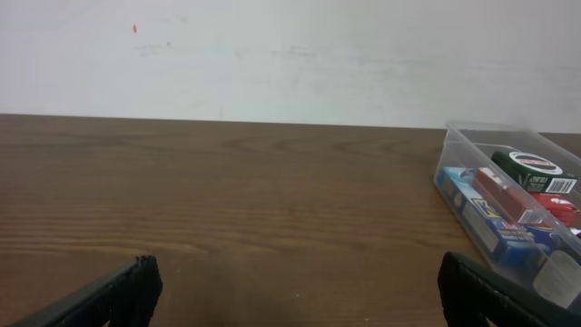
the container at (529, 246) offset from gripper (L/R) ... Right: 9.8 in
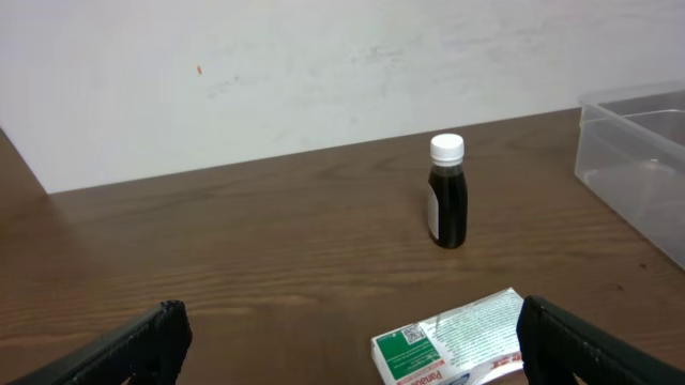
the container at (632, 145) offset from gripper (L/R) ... Right: 10.8 in
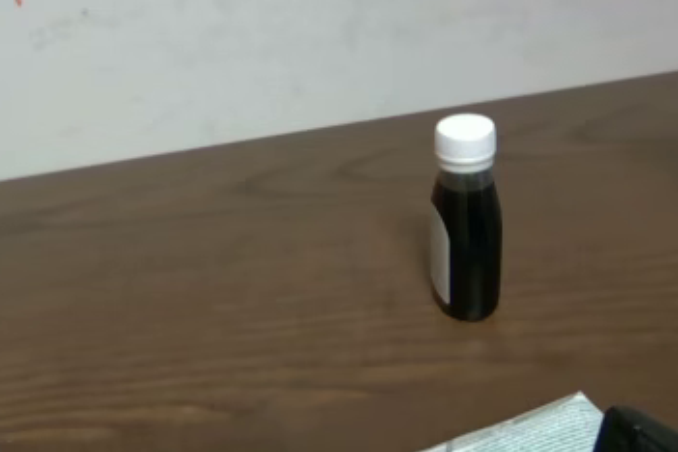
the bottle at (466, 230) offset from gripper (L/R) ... Right: 3.9 in
